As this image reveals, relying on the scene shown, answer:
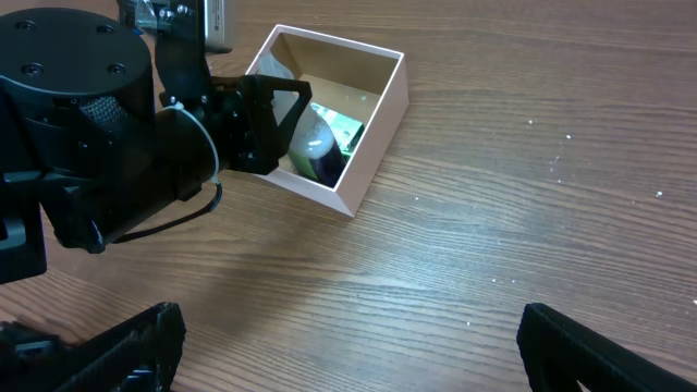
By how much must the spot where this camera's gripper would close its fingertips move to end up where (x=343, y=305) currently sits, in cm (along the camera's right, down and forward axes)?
(-0.2, 10.1, 33.7)

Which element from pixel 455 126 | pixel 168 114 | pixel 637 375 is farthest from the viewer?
pixel 455 126

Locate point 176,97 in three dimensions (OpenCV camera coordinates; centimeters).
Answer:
(-12.3, -7.1, 25.6)

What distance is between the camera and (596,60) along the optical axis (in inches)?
18.37

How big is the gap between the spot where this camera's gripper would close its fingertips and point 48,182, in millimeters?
172

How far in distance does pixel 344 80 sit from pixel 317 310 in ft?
1.077

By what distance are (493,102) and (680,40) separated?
0.789 feet

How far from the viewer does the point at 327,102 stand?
53.6 centimetres

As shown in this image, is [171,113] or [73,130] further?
[171,113]

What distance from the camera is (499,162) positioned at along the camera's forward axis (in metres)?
0.449

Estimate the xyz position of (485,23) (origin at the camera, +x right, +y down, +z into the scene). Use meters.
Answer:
(0.209, -0.256, 0.525)

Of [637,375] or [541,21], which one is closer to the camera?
[637,375]

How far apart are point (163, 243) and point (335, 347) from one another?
0.296 meters

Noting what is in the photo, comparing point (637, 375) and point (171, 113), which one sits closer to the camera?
point (637, 375)

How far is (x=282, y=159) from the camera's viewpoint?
48.8 centimetres

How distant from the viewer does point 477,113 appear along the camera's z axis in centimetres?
47.8

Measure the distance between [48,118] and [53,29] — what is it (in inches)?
1.59

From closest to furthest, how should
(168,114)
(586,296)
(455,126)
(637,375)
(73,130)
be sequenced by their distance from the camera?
1. (637,375)
2. (73,130)
3. (168,114)
4. (586,296)
5. (455,126)

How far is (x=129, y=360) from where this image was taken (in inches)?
2.95

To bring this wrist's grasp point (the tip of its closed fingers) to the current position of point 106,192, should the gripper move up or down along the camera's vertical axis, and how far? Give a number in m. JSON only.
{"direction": "up", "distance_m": 0.036}

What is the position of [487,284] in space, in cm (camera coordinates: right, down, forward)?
(16.3, 10.4, 40.4)

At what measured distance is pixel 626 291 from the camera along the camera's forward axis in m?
0.371

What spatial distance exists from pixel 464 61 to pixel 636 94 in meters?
0.217

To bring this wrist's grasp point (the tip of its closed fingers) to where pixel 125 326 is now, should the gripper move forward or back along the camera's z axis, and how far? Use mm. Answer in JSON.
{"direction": "back", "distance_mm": 17}

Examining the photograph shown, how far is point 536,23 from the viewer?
50.5cm

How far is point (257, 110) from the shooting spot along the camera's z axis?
25.2 centimetres

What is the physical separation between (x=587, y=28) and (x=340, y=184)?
1.379 feet
